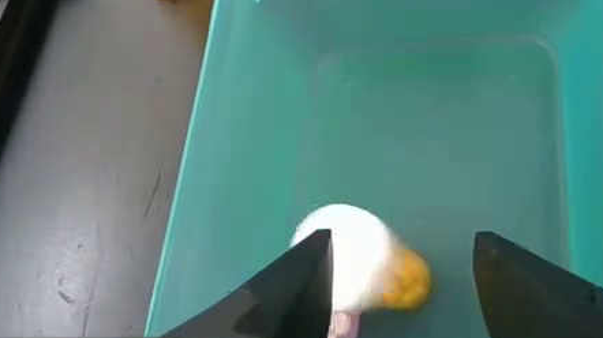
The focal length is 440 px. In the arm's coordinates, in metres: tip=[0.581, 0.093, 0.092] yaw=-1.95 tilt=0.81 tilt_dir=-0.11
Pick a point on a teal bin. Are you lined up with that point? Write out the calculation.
Teal bin: at (418, 90)
Where the gripper would land, going straight down: (436, 287)
Gap right in the picture: about -0.002 m
Gap up in the picture: about 0.082 m
Picture right, in the arm's axes = (cos(yaw), sin(yaw)) = (cos(-1.95), sin(-1.95)) = (-0.370, -0.929)
Picture up, in the arm's axes = (-sin(yaw), cos(yaw)) = (0.929, -0.370)
Move = gap right * picture right + gap up * picture up = -0.002 * (-0.370, -0.929) + 0.082 * (0.929, -0.370) = (0.077, -0.028) m
Goal = tip + move = (0.581, 0.093) + (0.077, -0.028) = (0.658, 0.065) m
Distance to move = sqrt(0.077^2 + (-0.028)^2) = 0.082 m
Lined up (within 0.02 m)? 0.082 >= 0.02, so no
